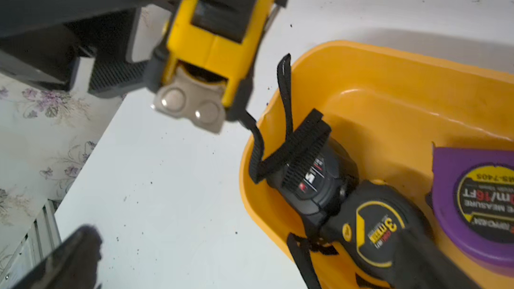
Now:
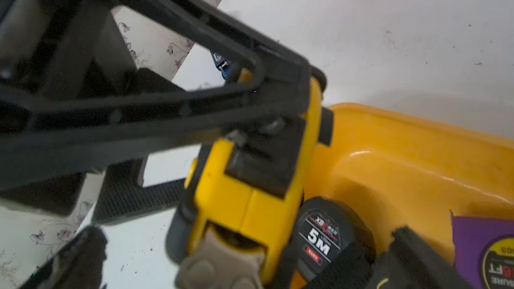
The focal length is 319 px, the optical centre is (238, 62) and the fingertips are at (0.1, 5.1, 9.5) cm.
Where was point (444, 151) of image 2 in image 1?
[431, 86]
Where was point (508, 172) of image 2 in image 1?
[492, 105]
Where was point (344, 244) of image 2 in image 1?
[328, 174]
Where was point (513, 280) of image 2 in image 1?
[485, 203]
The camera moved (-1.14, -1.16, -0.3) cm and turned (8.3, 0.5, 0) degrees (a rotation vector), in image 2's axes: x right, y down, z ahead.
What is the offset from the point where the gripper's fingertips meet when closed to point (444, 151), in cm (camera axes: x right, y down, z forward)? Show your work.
Same point in image 1: (431, 86)
Lens distortion: small, but non-square pixels can throw off triangulation
Estimated depth ≈ 25.1 cm
Right of the camera ≈ 16.2 cm
Down from the camera ≈ 6.5 cm
From the fingertips = (right, down, depth) − fingertips = (16.2, 6.5, 25.1) − (0.1, 5.1, 9.5) = (16.1, 1.4, 15.6) cm
Between the fingers? no
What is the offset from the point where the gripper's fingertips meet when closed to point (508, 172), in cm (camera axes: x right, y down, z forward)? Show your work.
Same point in image 1: (492, 105)
Lens distortion: small, but non-square pixels can throw off triangulation
Estimated depth ≈ 21.8 cm
Right of the camera ≈ 18.4 cm
Down from the camera ≈ 7.0 cm
From the fingertips = (right, down, depth) − fingertips = (18.4, 7.0, 21.8) − (0.1, 5.1, 9.5) = (18.3, 1.9, 12.3) cm
Between the fingers? no
